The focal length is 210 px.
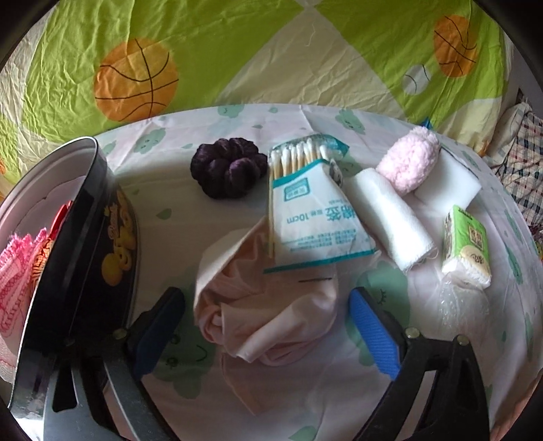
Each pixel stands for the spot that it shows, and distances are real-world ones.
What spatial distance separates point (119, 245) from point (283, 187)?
0.371 feet

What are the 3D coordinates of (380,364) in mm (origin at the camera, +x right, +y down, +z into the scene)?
(49, 56, 65)

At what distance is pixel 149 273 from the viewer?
123 millimetres

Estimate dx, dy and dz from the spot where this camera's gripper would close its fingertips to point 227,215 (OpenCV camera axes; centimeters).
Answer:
(-2.8, -4.7, 2.1)

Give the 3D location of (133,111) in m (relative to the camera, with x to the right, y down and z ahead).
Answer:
(-0.212, -0.194, 0.240)

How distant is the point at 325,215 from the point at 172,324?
4.00 inches

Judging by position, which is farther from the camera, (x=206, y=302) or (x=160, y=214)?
(x=160, y=214)

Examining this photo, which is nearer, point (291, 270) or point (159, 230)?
point (291, 270)

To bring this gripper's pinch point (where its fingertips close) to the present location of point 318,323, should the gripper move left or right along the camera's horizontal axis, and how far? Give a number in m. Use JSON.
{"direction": "right", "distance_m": 0.027}

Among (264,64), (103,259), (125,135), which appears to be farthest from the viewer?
(125,135)

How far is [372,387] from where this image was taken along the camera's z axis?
0.079 meters

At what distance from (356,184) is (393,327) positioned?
0.104m

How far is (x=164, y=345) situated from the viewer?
0.263ft

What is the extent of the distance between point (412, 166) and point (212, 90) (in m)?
0.284

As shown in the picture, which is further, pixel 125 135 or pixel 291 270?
pixel 125 135

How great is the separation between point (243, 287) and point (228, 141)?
122 millimetres

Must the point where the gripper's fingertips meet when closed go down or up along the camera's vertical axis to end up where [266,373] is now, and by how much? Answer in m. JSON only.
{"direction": "down", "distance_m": 0.038}

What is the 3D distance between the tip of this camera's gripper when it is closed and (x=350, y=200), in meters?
0.087

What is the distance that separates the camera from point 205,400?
0.257 feet

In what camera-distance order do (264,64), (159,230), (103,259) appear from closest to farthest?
1. (103,259)
2. (159,230)
3. (264,64)

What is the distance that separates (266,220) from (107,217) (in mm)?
100

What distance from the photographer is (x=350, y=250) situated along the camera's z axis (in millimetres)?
107

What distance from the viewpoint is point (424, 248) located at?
10.1cm

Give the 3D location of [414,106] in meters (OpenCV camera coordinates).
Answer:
(0.278, -0.233, 0.257)

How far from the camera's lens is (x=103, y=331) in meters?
0.078

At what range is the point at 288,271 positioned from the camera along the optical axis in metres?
0.111

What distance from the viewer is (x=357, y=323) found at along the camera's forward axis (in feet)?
0.312
